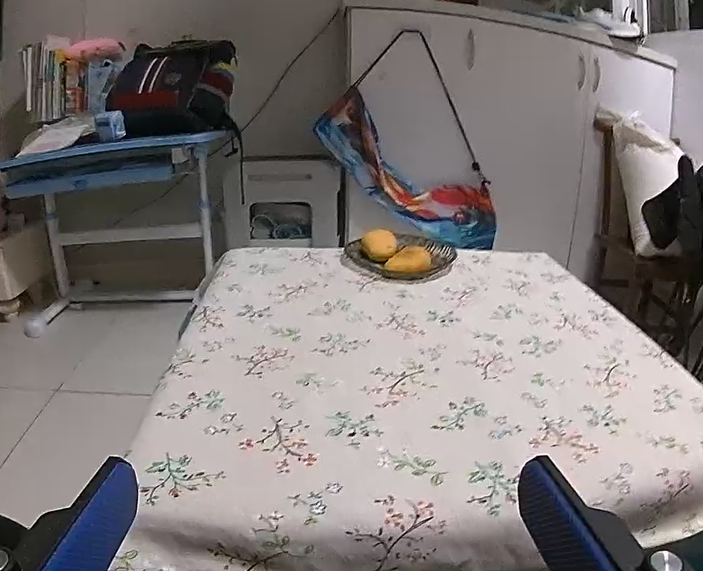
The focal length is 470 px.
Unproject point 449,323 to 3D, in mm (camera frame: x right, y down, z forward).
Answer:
(102, 38, 486)

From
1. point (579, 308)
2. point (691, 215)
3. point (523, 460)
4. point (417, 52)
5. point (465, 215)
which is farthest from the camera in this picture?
point (465, 215)

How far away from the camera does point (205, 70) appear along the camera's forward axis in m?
1.168

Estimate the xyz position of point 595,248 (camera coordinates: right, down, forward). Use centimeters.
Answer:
(87.6, -14.8, 153.9)

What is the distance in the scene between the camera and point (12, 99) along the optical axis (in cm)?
142.4

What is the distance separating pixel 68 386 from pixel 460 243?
3.945ft

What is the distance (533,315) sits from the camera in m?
0.511

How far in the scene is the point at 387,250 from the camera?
2.093 feet

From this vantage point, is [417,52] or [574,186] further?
[574,186]

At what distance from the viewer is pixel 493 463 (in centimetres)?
28.1

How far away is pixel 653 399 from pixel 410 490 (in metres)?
0.248

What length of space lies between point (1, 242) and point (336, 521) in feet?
5.160

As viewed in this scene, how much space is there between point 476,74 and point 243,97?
2.537ft

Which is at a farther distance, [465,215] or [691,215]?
[465,215]

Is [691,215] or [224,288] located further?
[691,215]

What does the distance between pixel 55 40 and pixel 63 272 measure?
2.782 feet

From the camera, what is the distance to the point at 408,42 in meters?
1.281

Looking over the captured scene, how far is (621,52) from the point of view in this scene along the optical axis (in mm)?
1296

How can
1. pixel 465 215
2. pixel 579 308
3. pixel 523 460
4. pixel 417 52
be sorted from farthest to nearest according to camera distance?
1. pixel 465 215
2. pixel 417 52
3. pixel 579 308
4. pixel 523 460

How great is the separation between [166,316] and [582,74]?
159.6cm

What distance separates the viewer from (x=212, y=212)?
1.480 m

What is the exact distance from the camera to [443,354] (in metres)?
0.423

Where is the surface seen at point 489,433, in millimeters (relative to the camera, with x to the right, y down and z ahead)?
(98, 102, 313)
